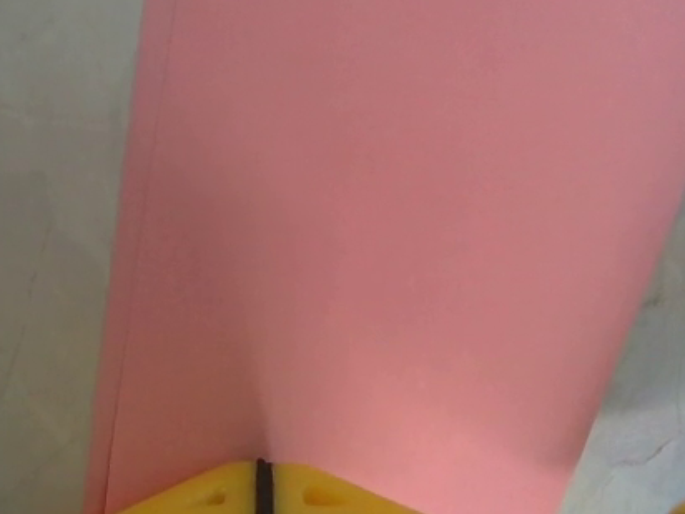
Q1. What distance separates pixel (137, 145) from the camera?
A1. 0.07m

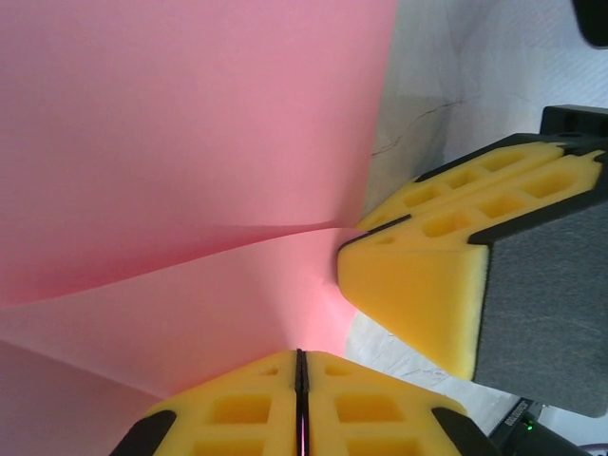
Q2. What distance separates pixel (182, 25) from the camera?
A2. 0.06m

